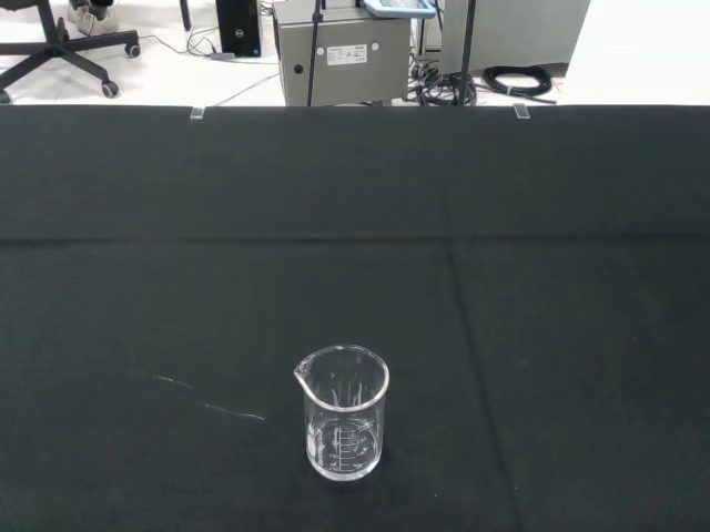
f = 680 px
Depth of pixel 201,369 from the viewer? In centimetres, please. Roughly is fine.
around 65 centimetres
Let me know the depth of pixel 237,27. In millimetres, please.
around 2685 millimetres
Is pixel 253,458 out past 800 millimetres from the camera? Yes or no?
no
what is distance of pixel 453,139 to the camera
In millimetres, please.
around 994 millimetres
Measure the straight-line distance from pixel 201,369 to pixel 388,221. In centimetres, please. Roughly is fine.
around 31 centimetres
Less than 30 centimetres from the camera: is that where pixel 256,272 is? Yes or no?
no
